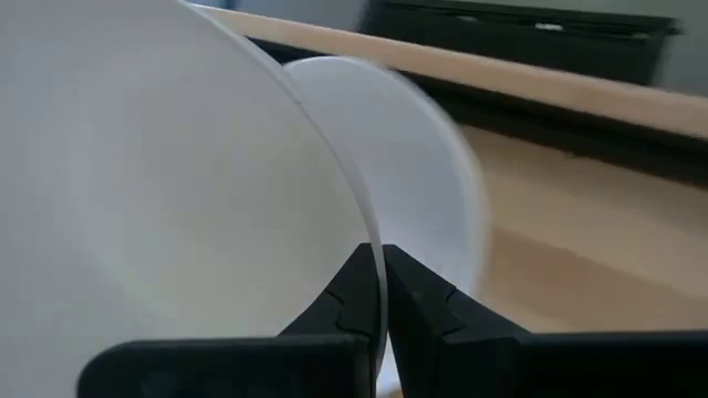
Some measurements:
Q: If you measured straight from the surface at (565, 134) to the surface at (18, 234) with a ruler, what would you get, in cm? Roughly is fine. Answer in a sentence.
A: The surface at (565, 134) and the surface at (18, 234) are 26 cm apart.
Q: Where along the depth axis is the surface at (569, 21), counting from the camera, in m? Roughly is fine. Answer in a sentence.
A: The z-distance from the camera to the surface at (569, 21) is 0.52 m.
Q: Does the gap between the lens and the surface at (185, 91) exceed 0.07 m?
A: Yes.
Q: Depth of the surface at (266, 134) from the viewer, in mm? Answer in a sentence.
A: From the lens, the surface at (266, 134) is about 115 mm away.
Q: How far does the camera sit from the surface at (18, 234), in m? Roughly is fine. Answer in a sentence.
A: From the viewpoint of this photo, the surface at (18, 234) is 0.13 m away.
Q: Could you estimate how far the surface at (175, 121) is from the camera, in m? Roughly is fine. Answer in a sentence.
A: The surface at (175, 121) sits 0.12 m from the camera.
